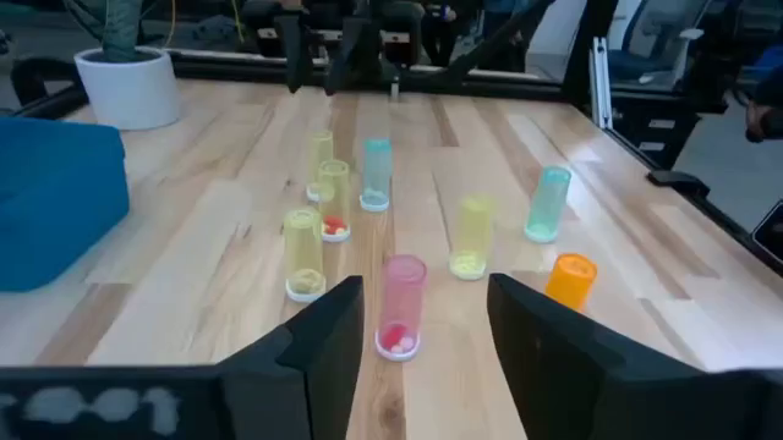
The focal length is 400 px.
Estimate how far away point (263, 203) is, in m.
0.355
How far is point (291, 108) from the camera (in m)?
0.559
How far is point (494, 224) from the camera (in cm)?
35.6
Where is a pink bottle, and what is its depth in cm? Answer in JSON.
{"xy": [398, 340], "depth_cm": 22.9}
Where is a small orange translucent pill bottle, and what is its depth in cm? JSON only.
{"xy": [575, 270], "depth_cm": 21.5}
